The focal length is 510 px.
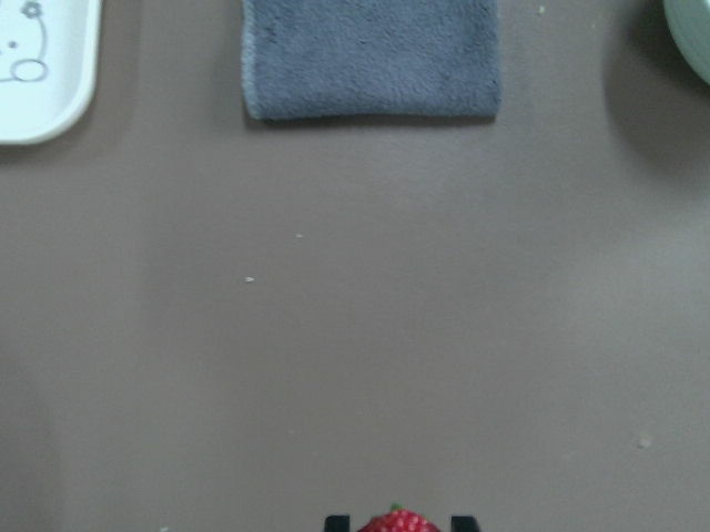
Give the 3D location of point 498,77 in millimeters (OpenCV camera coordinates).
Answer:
(66, -87, 238)

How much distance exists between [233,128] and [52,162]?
92 mm

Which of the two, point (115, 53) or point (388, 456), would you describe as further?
point (115, 53)

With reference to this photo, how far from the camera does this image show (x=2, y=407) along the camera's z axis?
9.46 inches

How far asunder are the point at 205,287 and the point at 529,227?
6.15 inches

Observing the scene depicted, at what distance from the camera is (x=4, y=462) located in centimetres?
23.7

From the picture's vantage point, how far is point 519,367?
0.769 feet

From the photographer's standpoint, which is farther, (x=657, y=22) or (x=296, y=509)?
(x=657, y=22)

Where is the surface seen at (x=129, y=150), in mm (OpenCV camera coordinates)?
(-113, -57, 254)

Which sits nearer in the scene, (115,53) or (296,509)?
(296,509)

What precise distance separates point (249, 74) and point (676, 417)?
25.0cm

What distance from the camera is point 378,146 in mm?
250

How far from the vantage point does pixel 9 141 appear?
24.7 centimetres

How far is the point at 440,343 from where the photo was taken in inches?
9.33

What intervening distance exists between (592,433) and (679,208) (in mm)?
113

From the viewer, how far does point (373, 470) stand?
9.08 inches

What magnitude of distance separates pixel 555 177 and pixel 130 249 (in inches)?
8.15

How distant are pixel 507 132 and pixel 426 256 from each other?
0.239 ft

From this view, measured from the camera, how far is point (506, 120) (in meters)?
0.250

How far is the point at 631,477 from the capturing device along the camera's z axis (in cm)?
22.6

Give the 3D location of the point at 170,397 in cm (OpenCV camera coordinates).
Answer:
(-8.6, 6.2, 23.8)
